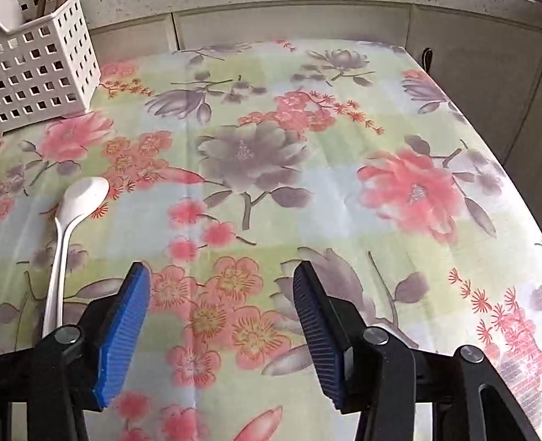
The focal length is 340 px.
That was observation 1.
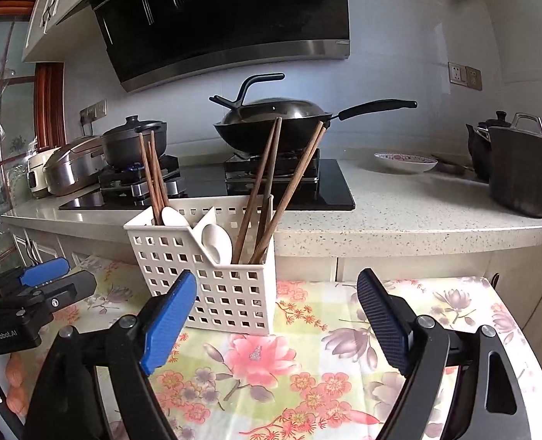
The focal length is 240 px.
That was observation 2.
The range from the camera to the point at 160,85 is 820 millimetres.
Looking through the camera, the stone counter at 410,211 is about 322 millimetres away.
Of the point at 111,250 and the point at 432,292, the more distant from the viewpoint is the point at 111,250.
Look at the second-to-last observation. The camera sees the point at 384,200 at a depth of 206 millimetres.
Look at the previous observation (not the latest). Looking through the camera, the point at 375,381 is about 68 millimetres away.
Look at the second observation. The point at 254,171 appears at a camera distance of 512 millimetres.
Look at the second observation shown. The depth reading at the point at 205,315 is 250 millimetres.
